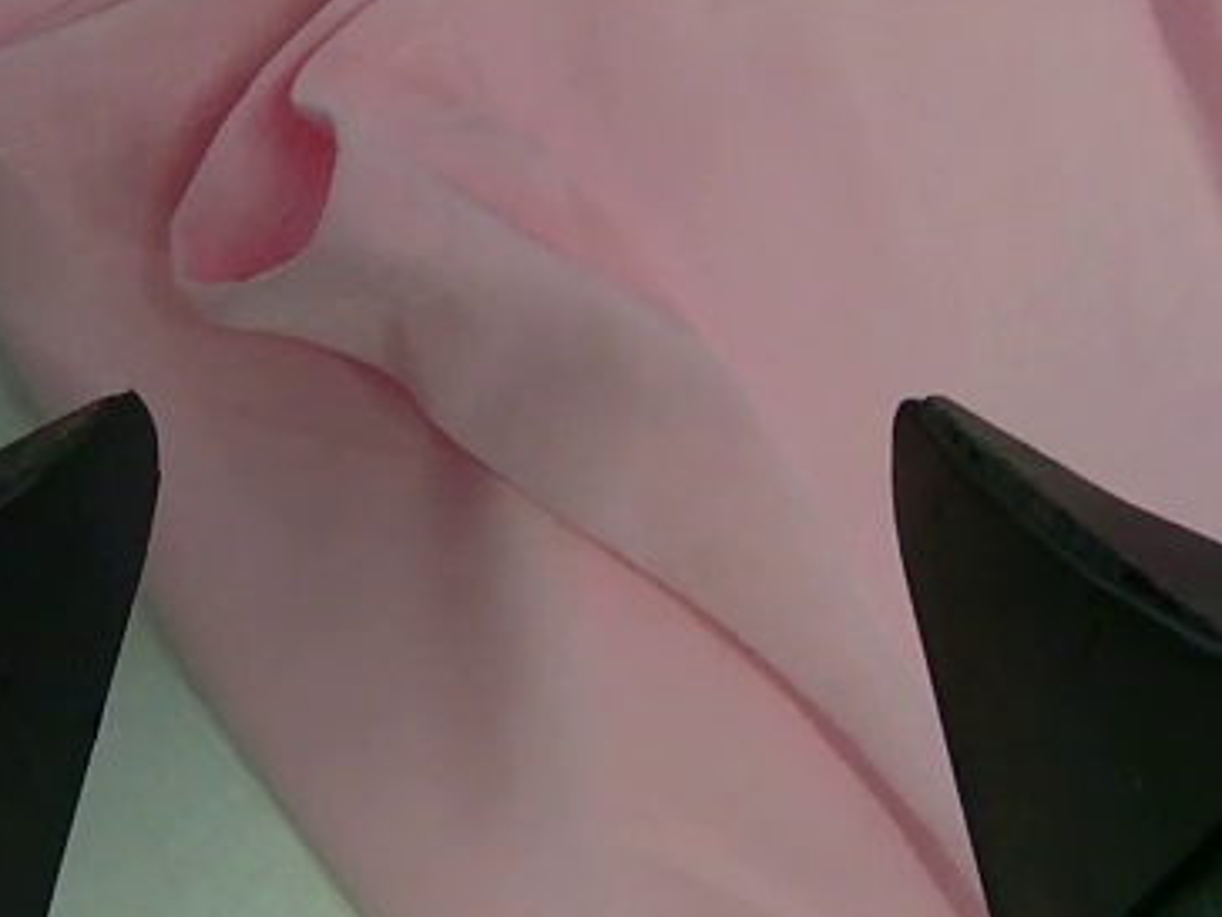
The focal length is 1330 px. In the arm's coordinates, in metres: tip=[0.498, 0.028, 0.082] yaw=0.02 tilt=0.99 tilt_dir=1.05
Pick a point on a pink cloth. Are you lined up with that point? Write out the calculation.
Pink cloth: pixel (736, 45)
Spot straight below the gripper: (288, 354)
Offset right in the picture ≈ 0.088 m
Offset up in the picture ≈ 0.050 m
Picture right, in the arm's axes = (cos(yaw), sin(yaw)) = (cos(0.02), sin(0.02)) = (1.000, 0.020)
Picture up, in the arm's axes = (-sin(yaw), cos(yaw)) = (-0.020, 1.000)
Move = offset right * picture right + offset up * picture up = 0.088 * (1.000, 0.020) + 0.050 * (-0.020, 1.000) = (0.087, 0.052) m
Target = tip + move = (0.498, 0.028) + (0.087, 0.052) = (0.585, 0.080) m
Length of the move = sqrt(0.087^2 + 0.052^2) = 0.101 m
Lined up (within 0.02 m)? 0.101 >= 0.02, so no
